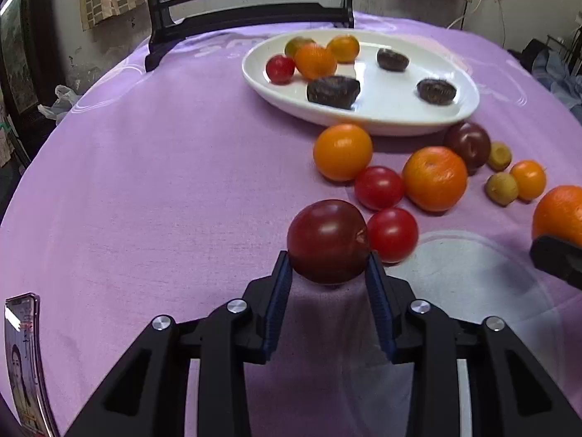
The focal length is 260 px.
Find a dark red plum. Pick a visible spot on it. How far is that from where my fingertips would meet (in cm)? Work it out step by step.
Where the fingertips would meet: pixel (326, 262), depth ≈ 13.1 cm
Dark red plum: pixel (327, 240), depth ≈ 10.2 cm
Ahead = object depth - fingertip depth = 10.2 - 13.1 = -2.9 cm
Right of the fingertips ≈ 0.0 cm
Down from the fingertips ≈ -1.7 cm
Straight-line distance = √(ahead² + right² + down²) = √((-2.9)² + 0.0² + (-1.7)²) = 3.4 cm
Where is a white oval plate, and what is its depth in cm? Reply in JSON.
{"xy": [373, 118], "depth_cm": 16.3}
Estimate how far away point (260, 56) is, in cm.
25.7
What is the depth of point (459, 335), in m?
0.07
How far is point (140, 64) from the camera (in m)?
0.32
